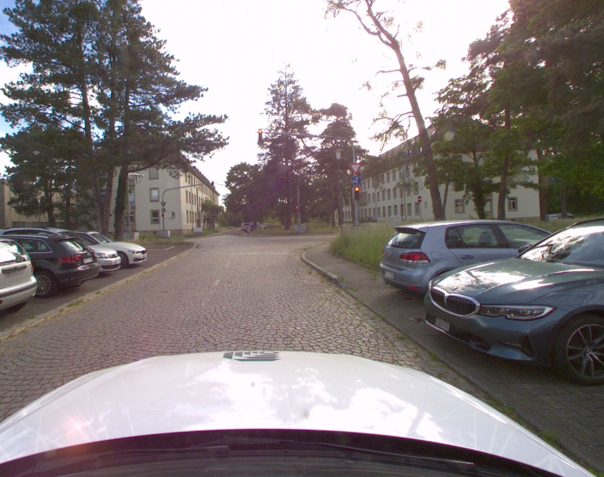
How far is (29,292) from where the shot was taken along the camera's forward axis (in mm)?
5516

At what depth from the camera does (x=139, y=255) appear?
498 inches

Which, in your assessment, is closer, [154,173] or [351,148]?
[351,148]

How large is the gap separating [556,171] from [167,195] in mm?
45945

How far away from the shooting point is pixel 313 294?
24.6ft

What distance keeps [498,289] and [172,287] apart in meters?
6.85

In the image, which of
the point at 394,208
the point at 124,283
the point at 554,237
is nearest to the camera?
the point at 554,237

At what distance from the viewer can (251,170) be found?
61.7 m

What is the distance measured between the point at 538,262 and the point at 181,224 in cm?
5217

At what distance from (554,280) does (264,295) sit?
4729 millimetres

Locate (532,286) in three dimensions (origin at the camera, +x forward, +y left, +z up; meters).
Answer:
(3.87, -2.24, -0.46)

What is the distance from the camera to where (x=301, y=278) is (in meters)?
9.63

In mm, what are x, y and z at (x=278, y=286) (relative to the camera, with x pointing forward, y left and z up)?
(8381, 642, -1143)

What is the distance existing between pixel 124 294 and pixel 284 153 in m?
40.5

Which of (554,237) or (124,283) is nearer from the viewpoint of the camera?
(554,237)

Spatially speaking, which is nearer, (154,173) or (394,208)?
(154,173)

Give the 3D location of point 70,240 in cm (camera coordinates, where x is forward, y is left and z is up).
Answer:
(731, 547, -5)

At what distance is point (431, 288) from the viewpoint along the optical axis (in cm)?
475

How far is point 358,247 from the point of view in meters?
12.4

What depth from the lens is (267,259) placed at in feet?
47.7

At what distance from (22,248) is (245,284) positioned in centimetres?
492

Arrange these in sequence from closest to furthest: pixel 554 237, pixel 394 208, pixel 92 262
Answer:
pixel 554 237, pixel 92 262, pixel 394 208

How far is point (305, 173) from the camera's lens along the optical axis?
4361 cm
